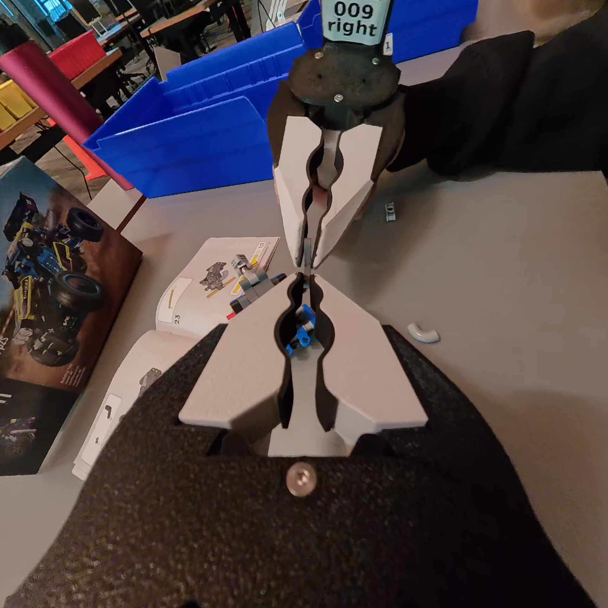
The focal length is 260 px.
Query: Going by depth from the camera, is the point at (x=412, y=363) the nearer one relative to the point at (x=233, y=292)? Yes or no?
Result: Yes.
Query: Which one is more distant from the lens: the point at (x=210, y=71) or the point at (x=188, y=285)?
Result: The point at (x=210, y=71).
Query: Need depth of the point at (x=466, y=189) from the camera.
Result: 245 millimeters.
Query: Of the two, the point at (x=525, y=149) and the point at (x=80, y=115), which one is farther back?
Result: The point at (x=80, y=115).
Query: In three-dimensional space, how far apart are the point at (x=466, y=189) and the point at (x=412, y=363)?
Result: 242 millimeters.
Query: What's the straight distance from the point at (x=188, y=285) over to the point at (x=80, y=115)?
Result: 383 millimeters.
